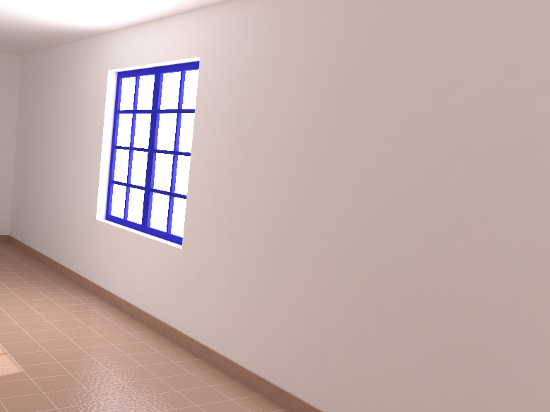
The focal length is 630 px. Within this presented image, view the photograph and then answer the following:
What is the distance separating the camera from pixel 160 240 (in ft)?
16.5

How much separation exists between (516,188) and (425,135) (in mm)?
544

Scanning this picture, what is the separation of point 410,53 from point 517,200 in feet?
3.03

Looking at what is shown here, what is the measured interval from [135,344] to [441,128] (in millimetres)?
2807

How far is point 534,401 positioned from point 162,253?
10.5 feet

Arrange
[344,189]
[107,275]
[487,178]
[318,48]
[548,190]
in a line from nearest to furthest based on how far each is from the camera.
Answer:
1. [548,190]
2. [487,178]
3. [344,189]
4. [318,48]
5. [107,275]

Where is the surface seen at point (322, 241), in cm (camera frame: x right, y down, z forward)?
(26, 20, 347)

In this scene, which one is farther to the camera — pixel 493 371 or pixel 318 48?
pixel 318 48

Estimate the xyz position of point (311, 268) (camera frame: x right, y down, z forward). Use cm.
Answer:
(21, 35, 354)

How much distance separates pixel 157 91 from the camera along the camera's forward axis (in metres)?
5.37

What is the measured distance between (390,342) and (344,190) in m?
0.84

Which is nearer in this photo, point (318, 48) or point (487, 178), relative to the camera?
point (487, 178)

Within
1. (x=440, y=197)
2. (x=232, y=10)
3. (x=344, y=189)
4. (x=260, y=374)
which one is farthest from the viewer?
(x=232, y=10)

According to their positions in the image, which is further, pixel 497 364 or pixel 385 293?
pixel 385 293

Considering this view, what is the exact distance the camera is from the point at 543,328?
244 centimetres

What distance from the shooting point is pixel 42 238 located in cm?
734

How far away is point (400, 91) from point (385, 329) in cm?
117

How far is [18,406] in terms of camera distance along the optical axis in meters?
3.27

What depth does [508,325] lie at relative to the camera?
8.38 feet

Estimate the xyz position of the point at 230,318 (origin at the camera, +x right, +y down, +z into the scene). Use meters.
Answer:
(-0.30, 0.75, 4.16)

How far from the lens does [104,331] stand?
4.79 m

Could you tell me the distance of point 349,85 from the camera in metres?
3.36

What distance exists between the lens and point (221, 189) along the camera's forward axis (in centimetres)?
432
